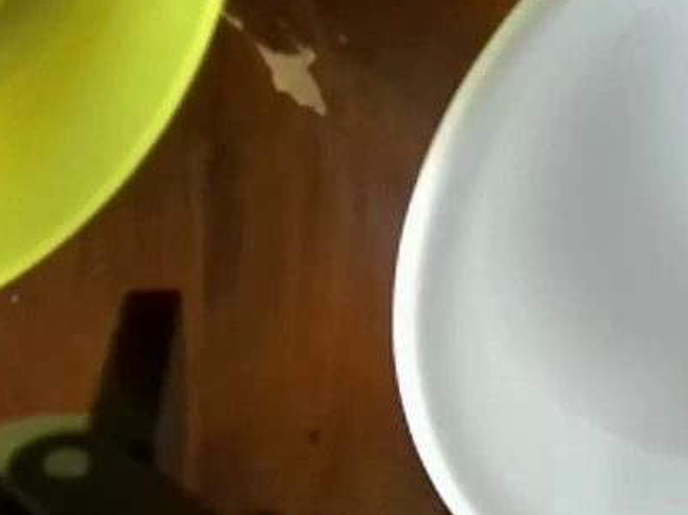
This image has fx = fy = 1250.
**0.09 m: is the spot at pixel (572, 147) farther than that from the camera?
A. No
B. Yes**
B

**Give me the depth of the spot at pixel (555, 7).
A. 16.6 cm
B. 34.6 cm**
A

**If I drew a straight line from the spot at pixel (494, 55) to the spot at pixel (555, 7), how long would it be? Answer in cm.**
1.0 cm

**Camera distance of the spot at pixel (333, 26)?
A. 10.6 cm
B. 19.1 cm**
B

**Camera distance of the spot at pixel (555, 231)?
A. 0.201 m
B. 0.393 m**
A

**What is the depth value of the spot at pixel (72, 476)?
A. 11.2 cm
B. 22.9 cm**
A

